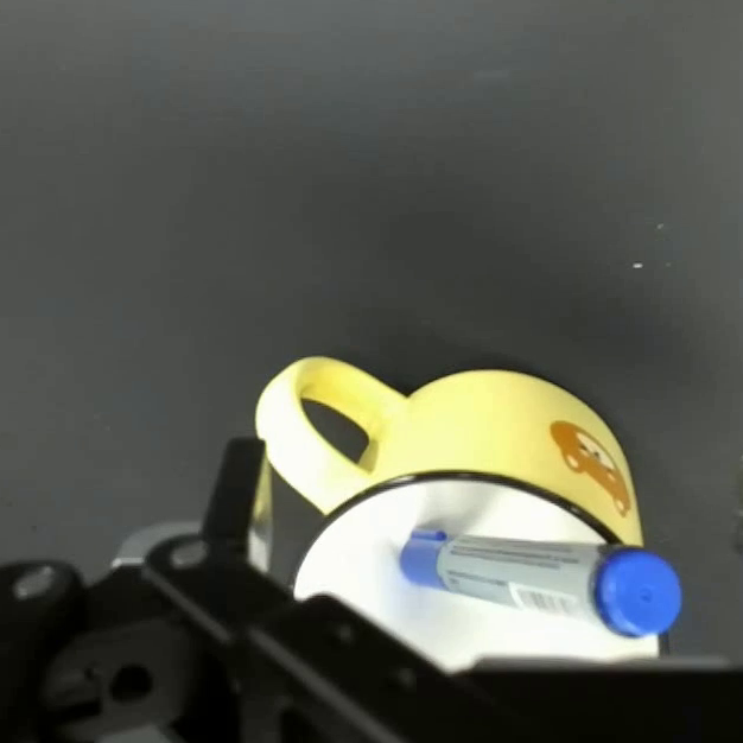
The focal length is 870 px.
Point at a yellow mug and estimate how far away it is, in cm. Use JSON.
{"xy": [490, 425], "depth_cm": 23.3}
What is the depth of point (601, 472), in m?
0.234
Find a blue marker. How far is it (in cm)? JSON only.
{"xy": [607, 585], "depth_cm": 17.6}
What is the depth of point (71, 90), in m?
0.287
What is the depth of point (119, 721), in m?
0.116
